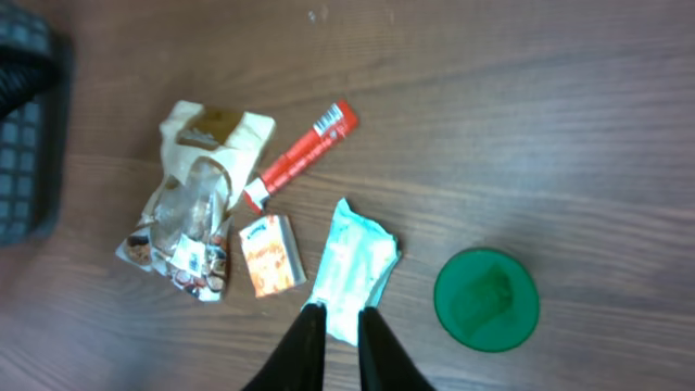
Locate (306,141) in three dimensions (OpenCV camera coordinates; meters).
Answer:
(-0.040, -0.056, 0.378)

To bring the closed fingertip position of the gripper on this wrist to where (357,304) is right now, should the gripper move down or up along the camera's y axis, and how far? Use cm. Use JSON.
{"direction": "down", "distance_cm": 6.7}

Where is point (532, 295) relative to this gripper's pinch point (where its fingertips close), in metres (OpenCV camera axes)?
(0.118, 0.029, 0.124)

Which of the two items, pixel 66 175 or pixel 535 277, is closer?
pixel 535 277

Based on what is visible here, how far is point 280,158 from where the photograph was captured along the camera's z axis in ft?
1.28

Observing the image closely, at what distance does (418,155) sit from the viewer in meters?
0.34

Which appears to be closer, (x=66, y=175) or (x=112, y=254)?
(x=112, y=254)

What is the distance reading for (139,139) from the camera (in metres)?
0.50

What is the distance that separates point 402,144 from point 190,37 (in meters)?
0.34

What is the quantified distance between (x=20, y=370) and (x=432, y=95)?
76.5cm

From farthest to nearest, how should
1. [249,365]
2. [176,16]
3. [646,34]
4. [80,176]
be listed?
[80,176], [176,16], [249,365], [646,34]

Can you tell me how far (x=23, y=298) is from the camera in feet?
1.93

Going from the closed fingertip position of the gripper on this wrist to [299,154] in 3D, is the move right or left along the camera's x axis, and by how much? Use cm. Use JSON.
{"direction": "left", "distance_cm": 4.8}

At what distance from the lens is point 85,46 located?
0.57m

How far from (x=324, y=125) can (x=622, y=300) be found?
0.980ft

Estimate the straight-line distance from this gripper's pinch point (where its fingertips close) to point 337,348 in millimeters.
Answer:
288

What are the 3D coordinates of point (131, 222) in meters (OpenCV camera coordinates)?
(-0.298, 0.040, 0.492)

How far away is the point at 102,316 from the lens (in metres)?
0.50

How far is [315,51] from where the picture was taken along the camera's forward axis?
1.286ft

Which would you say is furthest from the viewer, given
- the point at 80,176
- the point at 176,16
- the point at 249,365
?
the point at 80,176

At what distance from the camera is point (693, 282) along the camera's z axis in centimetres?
25.1

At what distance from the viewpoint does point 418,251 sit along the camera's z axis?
33.1 centimetres

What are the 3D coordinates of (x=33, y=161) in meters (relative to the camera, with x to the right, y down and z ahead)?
(-0.461, -0.048, 0.517)

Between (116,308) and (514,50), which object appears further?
(116,308)

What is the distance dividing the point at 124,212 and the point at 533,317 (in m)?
0.52

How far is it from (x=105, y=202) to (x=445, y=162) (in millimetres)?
488

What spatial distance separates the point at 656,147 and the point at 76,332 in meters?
0.73
